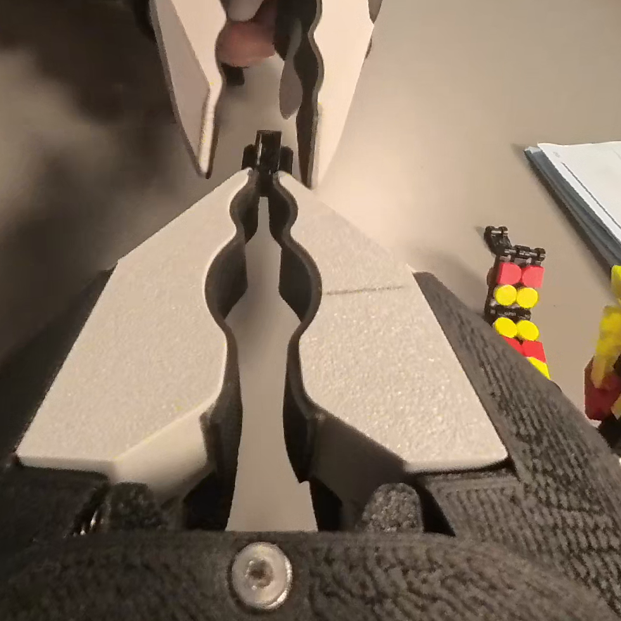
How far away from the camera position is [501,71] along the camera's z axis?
0.978 feet

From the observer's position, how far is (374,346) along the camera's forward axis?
0.275 ft

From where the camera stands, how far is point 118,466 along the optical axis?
2.62 inches

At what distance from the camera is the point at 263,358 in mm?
184

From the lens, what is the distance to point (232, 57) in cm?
22.1

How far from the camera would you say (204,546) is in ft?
0.187

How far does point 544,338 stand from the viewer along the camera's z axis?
0.210 meters

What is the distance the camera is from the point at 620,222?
23.5 cm

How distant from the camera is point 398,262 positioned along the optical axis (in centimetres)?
10.0
